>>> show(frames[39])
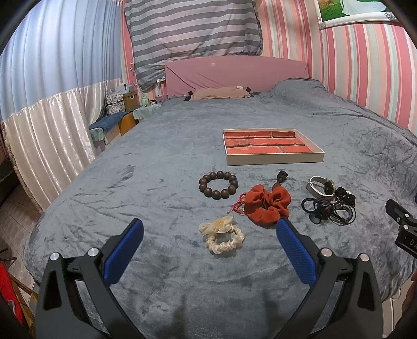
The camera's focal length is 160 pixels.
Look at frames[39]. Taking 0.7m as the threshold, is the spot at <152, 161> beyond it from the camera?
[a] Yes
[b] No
b

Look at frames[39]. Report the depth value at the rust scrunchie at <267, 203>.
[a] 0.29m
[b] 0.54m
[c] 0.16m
a

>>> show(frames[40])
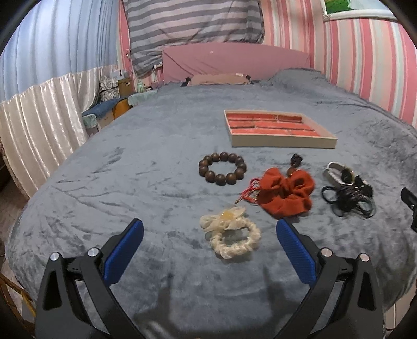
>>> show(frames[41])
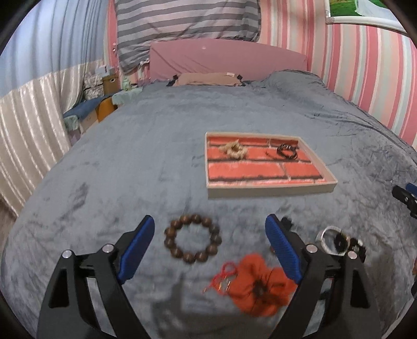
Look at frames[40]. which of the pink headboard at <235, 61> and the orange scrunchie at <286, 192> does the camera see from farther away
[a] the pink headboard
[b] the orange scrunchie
a

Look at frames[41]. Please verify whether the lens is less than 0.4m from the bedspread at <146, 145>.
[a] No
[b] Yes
a

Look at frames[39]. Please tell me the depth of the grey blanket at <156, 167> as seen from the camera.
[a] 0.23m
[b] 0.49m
b

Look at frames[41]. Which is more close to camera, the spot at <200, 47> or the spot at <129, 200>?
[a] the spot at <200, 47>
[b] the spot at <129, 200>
b

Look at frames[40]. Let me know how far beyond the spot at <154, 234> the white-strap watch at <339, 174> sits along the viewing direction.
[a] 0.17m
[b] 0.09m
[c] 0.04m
b

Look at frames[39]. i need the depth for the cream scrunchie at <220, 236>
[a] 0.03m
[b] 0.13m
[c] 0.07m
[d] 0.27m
d

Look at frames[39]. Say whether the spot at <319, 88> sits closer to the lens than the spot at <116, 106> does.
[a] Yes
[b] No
a

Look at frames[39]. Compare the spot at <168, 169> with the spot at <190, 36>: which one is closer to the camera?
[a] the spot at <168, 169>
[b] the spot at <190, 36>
a

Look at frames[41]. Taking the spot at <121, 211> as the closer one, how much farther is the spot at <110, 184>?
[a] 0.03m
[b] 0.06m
b

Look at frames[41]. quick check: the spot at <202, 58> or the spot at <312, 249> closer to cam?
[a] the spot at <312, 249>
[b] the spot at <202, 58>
a

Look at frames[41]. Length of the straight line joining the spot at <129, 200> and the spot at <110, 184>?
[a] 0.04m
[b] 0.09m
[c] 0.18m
b

